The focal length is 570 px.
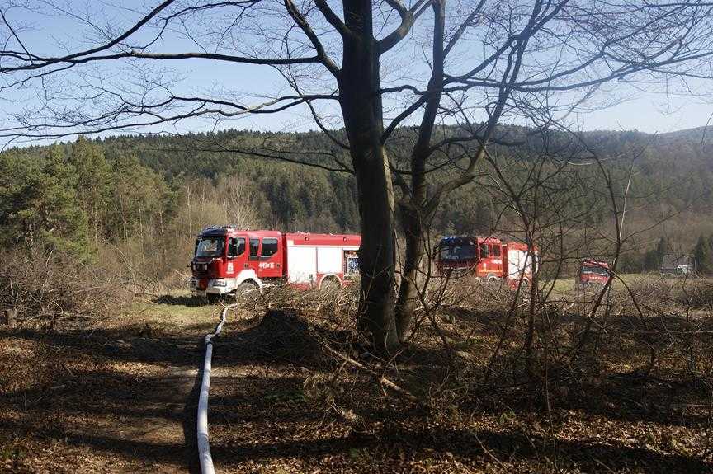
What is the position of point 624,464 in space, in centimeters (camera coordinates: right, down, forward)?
(214, 182, 453)

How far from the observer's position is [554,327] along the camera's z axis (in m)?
6.25

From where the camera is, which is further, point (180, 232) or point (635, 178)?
point (180, 232)

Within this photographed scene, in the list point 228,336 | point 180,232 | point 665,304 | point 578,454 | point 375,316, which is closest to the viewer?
point 578,454

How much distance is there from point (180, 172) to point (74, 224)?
19.8 m

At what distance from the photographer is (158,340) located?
32.6ft

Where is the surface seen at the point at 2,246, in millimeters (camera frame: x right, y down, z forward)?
(-19922, 511, 31953)

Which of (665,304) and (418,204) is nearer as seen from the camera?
(418,204)

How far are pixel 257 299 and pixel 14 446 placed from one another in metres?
10.2

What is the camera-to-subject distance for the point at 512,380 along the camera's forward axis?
18.6 feet

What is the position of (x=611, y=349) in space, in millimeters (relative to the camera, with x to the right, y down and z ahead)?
(3641, 1612, 8086)

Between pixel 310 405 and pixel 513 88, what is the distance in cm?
383

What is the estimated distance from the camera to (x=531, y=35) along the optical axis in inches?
255

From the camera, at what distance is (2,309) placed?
1138cm

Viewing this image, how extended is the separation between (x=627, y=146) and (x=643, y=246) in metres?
1.04

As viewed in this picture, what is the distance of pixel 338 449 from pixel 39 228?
3536 centimetres

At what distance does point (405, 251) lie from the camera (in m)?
7.77

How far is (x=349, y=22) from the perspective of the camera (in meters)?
7.34

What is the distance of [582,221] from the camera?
512 cm

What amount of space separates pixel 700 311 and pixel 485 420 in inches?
372

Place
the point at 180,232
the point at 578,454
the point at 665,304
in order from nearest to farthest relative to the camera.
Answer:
the point at 578,454 < the point at 665,304 < the point at 180,232

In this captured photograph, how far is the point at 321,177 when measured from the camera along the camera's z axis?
1726 inches

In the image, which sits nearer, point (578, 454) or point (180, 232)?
point (578, 454)
